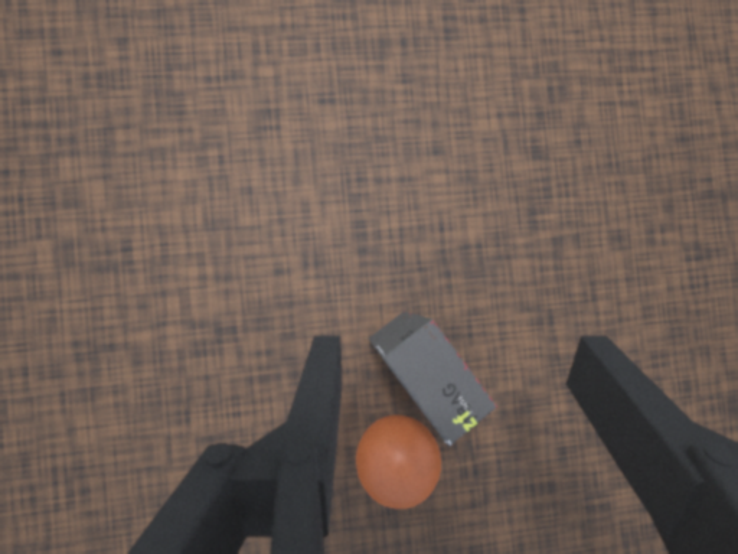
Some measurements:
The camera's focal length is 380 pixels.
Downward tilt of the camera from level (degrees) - 84°
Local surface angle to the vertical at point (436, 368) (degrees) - 90°
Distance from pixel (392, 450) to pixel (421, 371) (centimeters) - 5 cm
